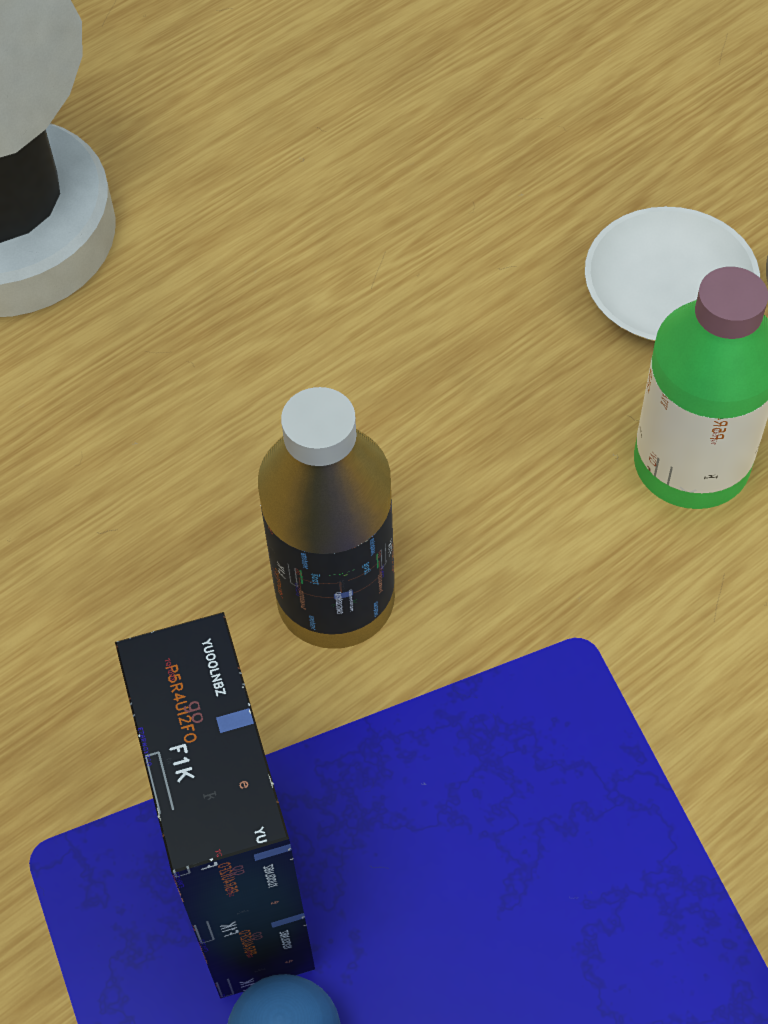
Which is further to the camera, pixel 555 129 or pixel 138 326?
pixel 555 129

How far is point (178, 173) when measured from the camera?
953 millimetres

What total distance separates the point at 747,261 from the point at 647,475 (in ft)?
0.472

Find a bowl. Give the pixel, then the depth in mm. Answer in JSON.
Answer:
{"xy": [658, 264], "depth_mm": 907}

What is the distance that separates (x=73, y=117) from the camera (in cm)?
97.8

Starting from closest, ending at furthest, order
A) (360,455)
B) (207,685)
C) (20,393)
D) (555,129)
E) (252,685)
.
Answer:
(207,685) < (360,455) < (252,685) < (20,393) < (555,129)

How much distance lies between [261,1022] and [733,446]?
337 millimetres

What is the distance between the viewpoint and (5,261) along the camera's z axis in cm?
87.8

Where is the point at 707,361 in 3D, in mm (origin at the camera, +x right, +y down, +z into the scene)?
(143, -67, 746)

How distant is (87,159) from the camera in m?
0.913

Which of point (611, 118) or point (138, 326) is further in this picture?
point (611, 118)

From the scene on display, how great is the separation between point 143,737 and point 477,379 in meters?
0.340

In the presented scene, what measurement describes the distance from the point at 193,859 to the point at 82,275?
1.376 feet

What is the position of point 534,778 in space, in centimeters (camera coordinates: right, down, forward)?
(6.8, 12.0, 75.9)

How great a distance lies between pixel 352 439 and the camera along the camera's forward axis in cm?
68.4

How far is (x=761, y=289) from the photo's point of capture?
2.407 ft

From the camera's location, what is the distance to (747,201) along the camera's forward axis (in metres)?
0.934

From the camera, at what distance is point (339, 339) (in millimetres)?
890
